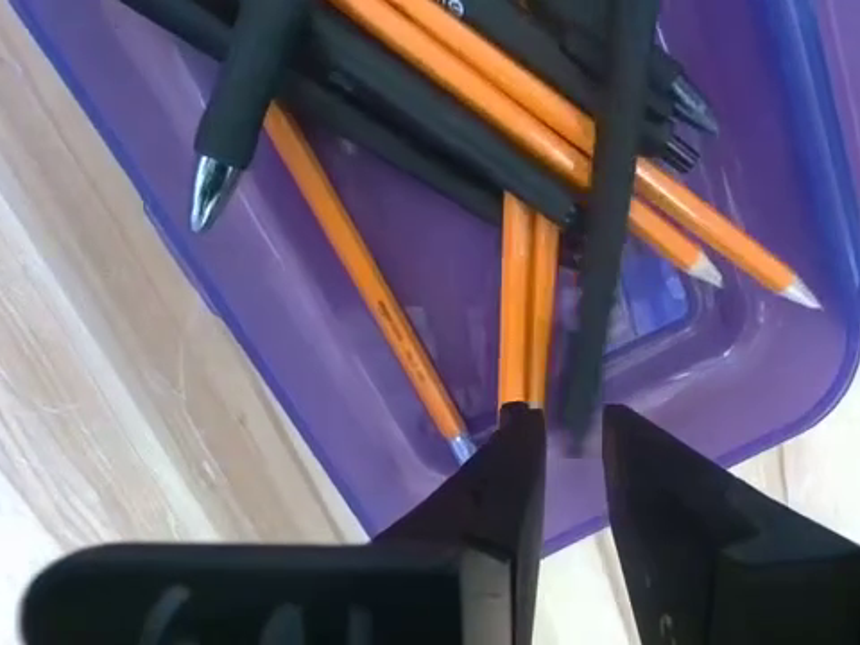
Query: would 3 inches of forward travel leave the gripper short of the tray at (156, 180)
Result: No.
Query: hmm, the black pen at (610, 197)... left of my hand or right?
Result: right
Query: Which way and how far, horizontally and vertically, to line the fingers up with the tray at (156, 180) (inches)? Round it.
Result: 4 left; 2 up
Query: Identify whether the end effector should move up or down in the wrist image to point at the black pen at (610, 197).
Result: up
